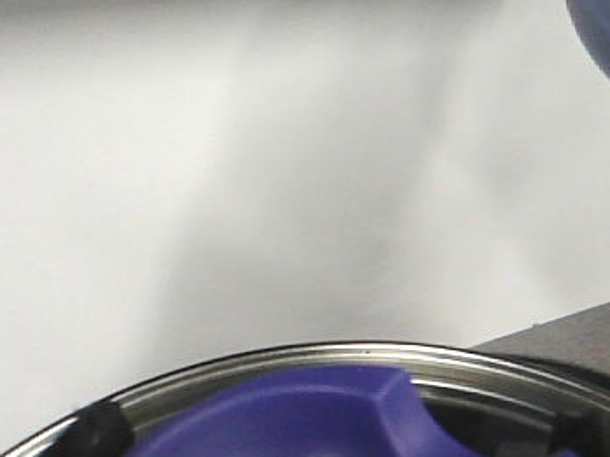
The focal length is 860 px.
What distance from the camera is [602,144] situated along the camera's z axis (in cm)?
57.3

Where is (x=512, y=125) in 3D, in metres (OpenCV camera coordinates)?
(0.129, -0.064, 0.531)

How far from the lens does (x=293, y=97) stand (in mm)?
456

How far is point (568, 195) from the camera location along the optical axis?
579mm

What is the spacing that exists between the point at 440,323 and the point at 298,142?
0.18 meters

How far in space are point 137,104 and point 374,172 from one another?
5.81 inches

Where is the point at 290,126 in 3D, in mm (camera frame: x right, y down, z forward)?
(-8, -54, 462)

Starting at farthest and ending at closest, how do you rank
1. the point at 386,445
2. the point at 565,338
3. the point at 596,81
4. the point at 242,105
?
1. the point at 565,338
2. the point at 596,81
3. the point at 242,105
4. the point at 386,445

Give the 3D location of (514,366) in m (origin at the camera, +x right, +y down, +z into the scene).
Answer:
(0.043, 0.029, 0.178)

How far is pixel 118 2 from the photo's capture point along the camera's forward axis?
0.39m

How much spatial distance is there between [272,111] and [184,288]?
0.354ft

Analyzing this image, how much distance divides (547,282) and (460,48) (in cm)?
20.1

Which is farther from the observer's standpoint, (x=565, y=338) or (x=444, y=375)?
(x=565, y=338)

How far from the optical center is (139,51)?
40.7cm

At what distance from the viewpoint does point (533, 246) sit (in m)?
0.58

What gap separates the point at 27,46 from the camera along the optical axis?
38.4 cm

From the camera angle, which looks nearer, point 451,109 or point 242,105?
point 242,105

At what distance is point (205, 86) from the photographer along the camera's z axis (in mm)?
431

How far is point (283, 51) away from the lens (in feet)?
1.45

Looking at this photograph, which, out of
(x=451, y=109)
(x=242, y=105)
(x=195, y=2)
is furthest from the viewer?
(x=451, y=109)

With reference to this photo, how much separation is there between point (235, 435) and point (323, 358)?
2.96 inches

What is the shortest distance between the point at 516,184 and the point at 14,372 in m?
0.32

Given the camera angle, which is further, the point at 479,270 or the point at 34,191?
the point at 479,270
